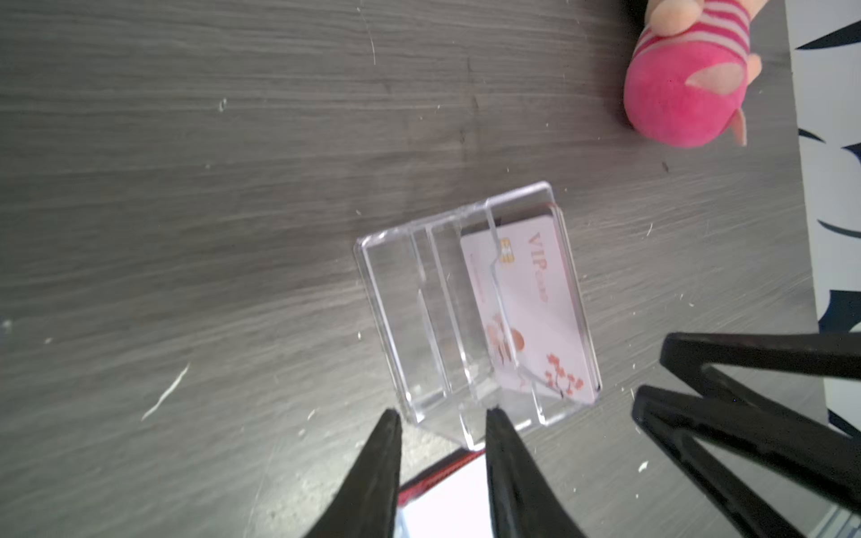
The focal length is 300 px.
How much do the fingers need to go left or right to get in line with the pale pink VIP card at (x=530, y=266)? 1.8 inches right
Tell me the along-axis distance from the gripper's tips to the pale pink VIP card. 2.5 inches
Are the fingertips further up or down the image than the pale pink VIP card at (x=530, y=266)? down
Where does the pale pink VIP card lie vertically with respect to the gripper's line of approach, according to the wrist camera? 0.8 inches up
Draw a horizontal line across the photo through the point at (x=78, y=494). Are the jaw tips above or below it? above
